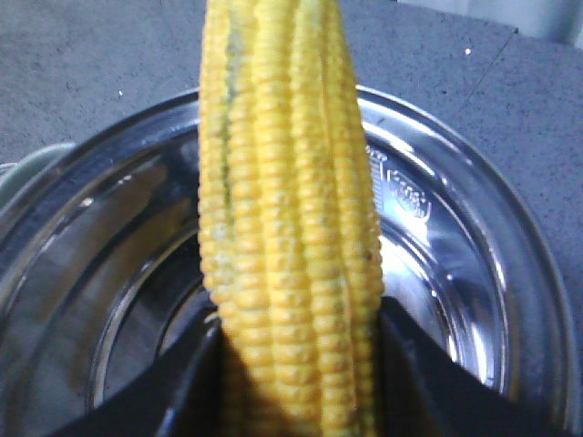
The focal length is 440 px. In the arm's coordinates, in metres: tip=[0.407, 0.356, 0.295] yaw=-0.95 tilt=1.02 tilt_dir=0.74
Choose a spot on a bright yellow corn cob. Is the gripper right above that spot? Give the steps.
Bright yellow corn cob: at (288, 237)
Where the gripper would land: (297, 330)
Offset right in the picture: about 0.006 m, ignoring height (the point only appears left of the landing spot because of the viewpoint)
Offset up in the picture: about 0.005 m
Picture right, in the arm's axes = (cos(yaw), sin(yaw)) = (cos(-0.95), sin(-0.95)) = (0.582, -0.813)
Picture up, in the arm's axes = (-sin(yaw), cos(yaw)) = (0.813, 0.582)
Move = offset right * picture right + offset up * picture up = 0.006 * (0.582, -0.813) + 0.005 * (0.813, 0.582) = (0.008, -0.002) m
Goal = tip + move = (0.407, 0.356) + (0.008, -0.002) = (0.415, 0.354) m
Length of the move = sqrt(0.008^2 + (-0.002)^2) = 0.008 m
Lined up (within 0.02 m)? 0.008 < 0.02, so yes
